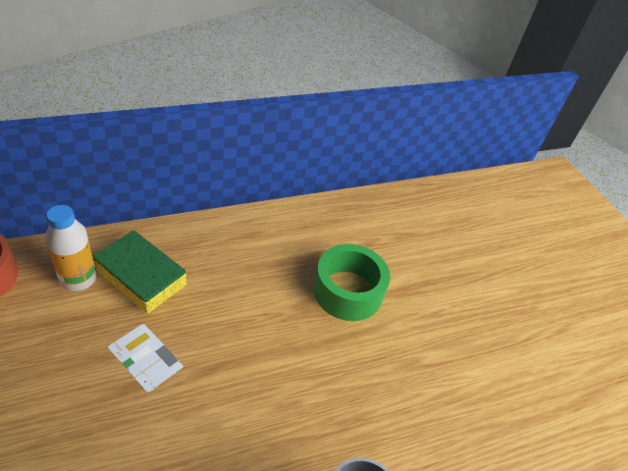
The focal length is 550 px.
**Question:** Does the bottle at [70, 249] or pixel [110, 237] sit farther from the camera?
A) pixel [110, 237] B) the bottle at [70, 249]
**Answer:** A) pixel [110, 237]

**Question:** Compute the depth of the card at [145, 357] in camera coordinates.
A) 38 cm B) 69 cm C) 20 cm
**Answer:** B) 69 cm

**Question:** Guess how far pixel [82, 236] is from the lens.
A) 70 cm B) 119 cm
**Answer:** A) 70 cm

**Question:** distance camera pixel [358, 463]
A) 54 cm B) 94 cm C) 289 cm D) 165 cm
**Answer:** A) 54 cm

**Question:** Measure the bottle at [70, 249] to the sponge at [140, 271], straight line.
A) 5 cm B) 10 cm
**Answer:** B) 10 cm

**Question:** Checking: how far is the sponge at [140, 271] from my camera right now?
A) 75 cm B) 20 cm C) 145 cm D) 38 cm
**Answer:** A) 75 cm

